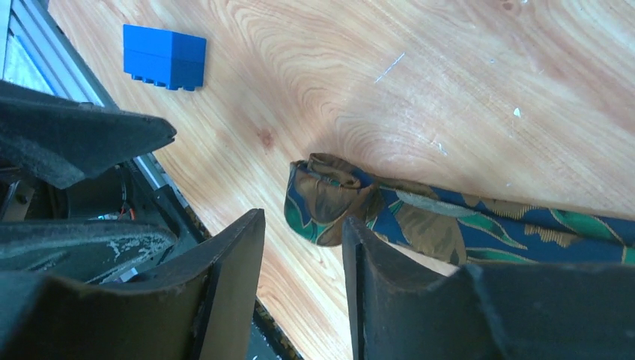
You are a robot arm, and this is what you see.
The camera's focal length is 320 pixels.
Input: Relative to the gripper, is the fabric at pixel 461,228 on the left side? (yes/no)
Output: no
Input: Right or left: which way would the blue block at pixel 173,74 need to move to be horizontally centred in the frame?
Output: right
Input: Tell me if the fabric at pixel 461,228 is up or down from the blue block at pixel 173,74 in this photo.
Output: down
Input: Would the gripper's fingertips pass the blue block at pixel 173,74 on a forward move of 8 inches? (yes/no)
Output: yes
Input: What is the depth of the blue block at pixel 173,74 relative to the fabric at pixel 461,228, as seen from the camera: closer or farther?
Output: farther
